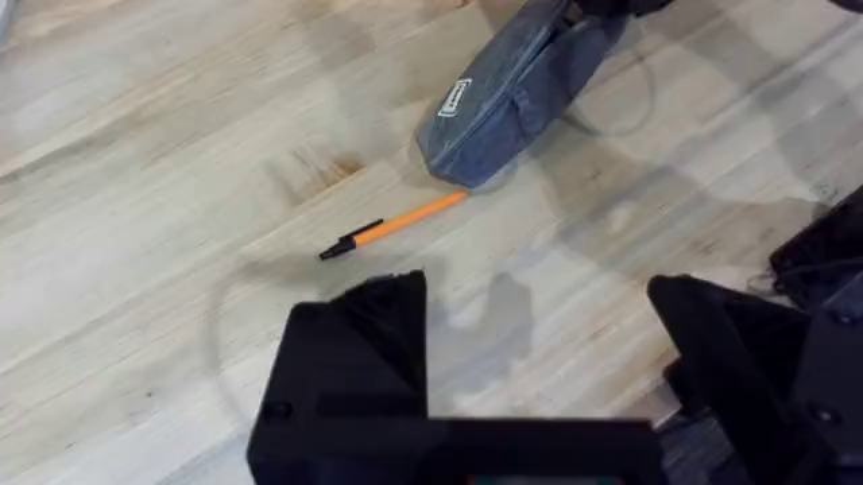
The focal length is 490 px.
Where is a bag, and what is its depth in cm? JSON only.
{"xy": [517, 88], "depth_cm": 38.0}
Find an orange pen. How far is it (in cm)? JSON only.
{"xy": [372, 231], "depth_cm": 44.0}
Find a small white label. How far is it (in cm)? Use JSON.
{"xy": [451, 105], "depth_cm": 42.1}
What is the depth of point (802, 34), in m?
0.55
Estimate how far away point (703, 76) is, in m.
0.52
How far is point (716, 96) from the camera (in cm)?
52.2
